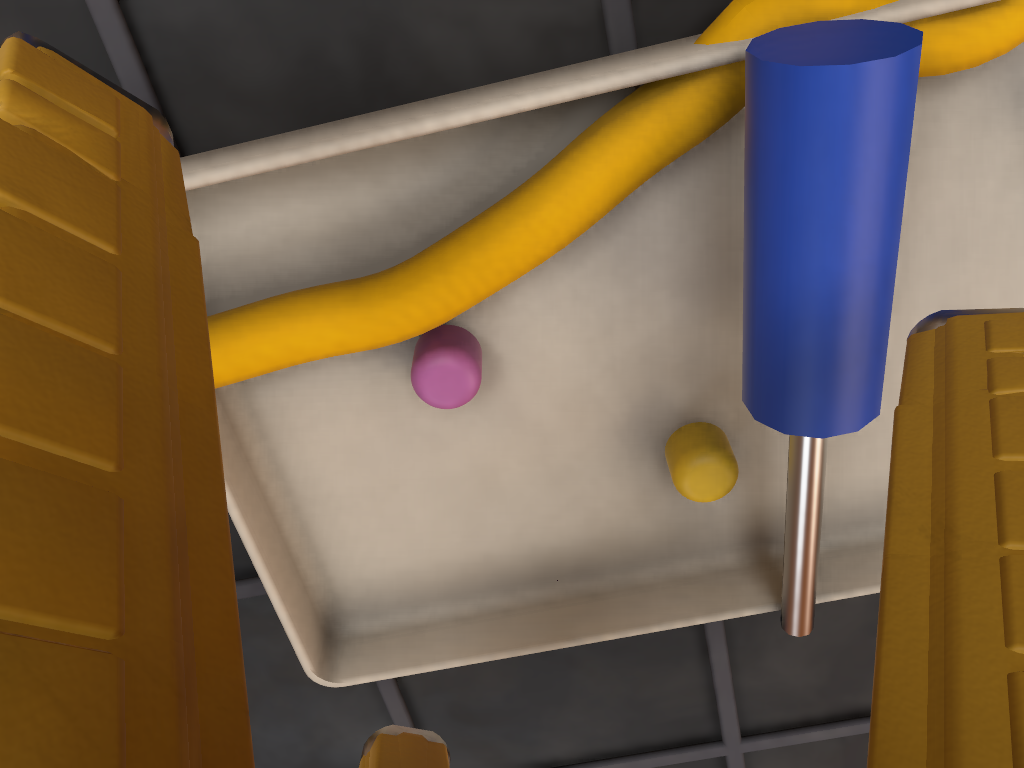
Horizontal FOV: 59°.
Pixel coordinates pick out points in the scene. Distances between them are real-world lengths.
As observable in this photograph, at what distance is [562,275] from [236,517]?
0.312 feet

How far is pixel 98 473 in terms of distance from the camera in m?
0.063

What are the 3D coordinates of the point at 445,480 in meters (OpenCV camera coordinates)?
(-0.017, 0.025, 0.232)

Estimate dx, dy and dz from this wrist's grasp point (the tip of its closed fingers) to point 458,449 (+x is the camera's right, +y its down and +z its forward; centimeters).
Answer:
(-1.1, 0.6, 9.2)

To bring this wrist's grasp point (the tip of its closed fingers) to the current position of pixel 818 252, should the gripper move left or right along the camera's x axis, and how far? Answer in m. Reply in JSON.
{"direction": "right", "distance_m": 0.055}

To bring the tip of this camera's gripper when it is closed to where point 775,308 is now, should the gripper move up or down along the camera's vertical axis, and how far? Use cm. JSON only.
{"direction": "up", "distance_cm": 2.4}

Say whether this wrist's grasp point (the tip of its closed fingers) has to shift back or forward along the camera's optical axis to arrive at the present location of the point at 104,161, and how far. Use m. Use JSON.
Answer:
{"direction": "back", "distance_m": 0.046}

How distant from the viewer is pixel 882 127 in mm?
144

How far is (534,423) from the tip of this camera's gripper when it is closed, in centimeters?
8.9

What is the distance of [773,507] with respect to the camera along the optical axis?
0.238 metres

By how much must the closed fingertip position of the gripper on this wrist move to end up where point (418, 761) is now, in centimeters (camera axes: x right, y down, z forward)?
(-1.3, 5.3, 1.5)

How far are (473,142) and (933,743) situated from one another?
5.86 inches

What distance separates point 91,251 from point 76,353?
0.048 feet

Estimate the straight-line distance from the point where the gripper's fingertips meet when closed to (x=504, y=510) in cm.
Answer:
10.4

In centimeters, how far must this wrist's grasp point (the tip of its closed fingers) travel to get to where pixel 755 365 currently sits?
6.7

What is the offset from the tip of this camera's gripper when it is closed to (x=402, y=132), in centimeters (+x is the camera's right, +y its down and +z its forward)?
(-1.8, -5.7, 3.4)

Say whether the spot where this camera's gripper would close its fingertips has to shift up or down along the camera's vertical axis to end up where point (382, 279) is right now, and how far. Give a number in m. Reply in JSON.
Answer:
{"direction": "up", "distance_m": 0.032}

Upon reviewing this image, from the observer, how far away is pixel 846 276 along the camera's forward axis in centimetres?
15.8

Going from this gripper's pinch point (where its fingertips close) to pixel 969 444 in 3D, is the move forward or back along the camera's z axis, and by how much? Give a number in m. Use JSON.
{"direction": "back", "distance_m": 0.038}

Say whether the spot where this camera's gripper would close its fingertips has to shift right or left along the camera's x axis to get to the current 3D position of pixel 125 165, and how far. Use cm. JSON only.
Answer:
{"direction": "left", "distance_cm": 3.8}
